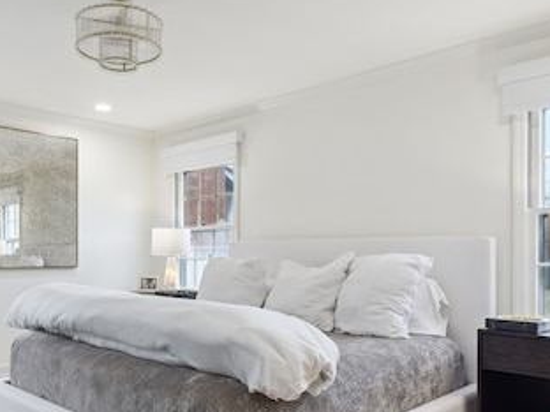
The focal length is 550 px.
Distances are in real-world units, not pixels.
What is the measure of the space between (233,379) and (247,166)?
3.20 metres

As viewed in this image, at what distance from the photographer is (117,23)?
9.13ft

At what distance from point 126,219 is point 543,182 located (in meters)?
3.78

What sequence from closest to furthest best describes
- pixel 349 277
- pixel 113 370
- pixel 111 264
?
pixel 113 370 → pixel 349 277 → pixel 111 264

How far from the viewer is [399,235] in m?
4.02

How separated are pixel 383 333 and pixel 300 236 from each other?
1.58 meters

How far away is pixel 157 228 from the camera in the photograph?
5649mm

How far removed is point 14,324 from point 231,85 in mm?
2447

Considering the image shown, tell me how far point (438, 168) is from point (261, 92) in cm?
156

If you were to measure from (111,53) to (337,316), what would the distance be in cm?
193

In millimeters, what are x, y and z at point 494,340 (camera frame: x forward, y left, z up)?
(3009, -1105, -699)

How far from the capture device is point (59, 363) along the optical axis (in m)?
2.59

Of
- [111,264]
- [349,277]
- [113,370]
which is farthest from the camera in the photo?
[111,264]

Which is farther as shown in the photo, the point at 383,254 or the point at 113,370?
the point at 383,254

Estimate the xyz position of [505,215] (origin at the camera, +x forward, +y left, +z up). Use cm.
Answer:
(360, -136, -7)

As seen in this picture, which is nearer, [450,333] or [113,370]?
[113,370]

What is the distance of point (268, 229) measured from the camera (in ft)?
15.7

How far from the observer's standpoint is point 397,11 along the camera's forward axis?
10.6 feet

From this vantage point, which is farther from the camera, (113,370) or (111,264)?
(111,264)

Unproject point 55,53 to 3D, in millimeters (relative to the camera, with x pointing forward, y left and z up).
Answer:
(3550, 1451, 1007)

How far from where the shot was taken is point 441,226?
12.6 feet

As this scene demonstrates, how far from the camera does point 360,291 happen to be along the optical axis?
328 centimetres

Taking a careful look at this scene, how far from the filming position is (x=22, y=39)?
3283 mm
